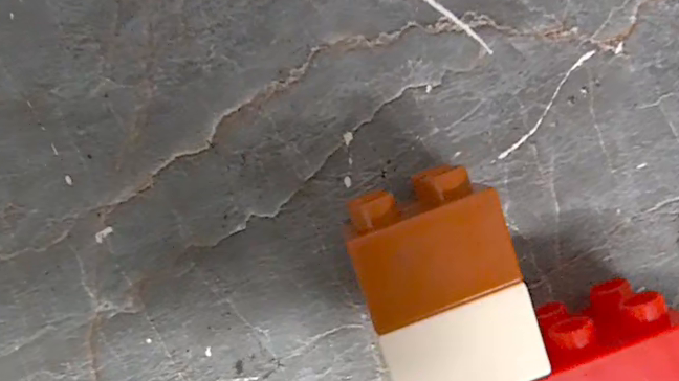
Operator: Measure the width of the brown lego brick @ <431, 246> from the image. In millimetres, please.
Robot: 21 mm wide.
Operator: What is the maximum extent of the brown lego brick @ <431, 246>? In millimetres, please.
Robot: I'd guess 31 mm.
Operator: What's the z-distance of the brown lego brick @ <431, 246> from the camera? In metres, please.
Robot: 0.139 m from the camera.
